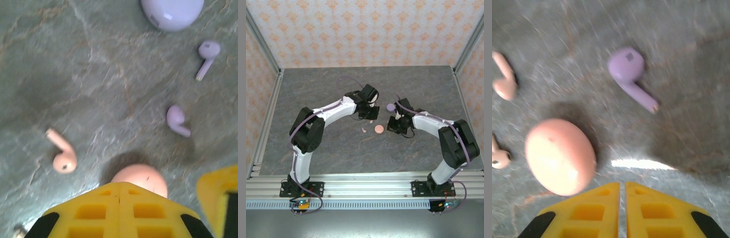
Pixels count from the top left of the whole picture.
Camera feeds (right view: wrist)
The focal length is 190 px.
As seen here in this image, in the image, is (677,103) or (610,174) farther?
(610,174)

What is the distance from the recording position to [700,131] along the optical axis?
8.8cm

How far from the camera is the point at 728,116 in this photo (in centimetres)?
8.1

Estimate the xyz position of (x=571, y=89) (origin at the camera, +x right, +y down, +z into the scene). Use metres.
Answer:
(-0.024, -0.018, 0.119)

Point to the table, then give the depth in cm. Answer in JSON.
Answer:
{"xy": [719, 99], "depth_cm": 8.1}

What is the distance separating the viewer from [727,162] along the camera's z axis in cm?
8.6

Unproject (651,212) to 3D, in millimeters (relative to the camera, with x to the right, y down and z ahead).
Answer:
(15, 35, 71)

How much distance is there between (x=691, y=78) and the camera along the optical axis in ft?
0.275

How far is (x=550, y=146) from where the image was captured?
112 mm

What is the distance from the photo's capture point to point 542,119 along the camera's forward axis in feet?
0.459

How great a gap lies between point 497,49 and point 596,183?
0.118 m

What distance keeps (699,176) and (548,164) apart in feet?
0.273

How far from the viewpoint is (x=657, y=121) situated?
0.320 feet

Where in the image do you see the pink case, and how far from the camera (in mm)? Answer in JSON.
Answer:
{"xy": [560, 156], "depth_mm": 111}

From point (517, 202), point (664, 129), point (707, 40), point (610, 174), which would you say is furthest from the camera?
point (517, 202)

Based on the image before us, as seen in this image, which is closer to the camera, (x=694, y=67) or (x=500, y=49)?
(x=694, y=67)

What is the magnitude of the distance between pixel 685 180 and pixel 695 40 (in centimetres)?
6.9

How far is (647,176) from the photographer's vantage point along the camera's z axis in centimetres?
11.0

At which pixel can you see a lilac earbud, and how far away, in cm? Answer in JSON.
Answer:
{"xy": [630, 74], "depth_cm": 8.7}

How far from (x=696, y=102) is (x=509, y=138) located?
0.151 m

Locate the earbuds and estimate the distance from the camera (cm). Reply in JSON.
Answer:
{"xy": [503, 79], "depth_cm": 13.6}
